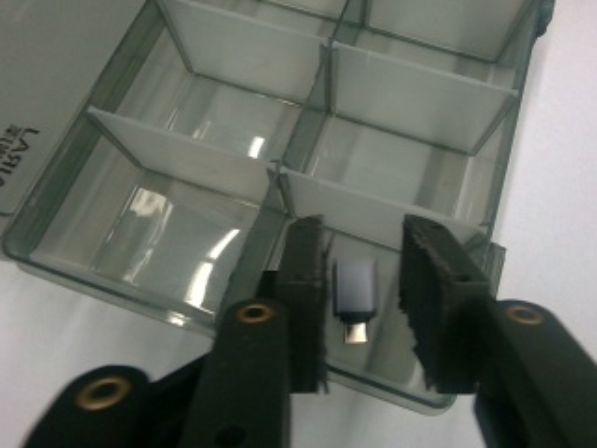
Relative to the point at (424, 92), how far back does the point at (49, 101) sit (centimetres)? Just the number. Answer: 3.8
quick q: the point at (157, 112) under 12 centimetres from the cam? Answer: No
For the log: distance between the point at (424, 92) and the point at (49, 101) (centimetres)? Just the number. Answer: 15.1
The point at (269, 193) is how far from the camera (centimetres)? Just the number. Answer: 12.0
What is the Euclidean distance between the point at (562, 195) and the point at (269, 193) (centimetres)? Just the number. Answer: 12.1
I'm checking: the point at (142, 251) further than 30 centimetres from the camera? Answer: No
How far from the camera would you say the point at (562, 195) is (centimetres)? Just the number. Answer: 15.6
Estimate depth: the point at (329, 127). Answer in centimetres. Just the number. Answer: 16.8
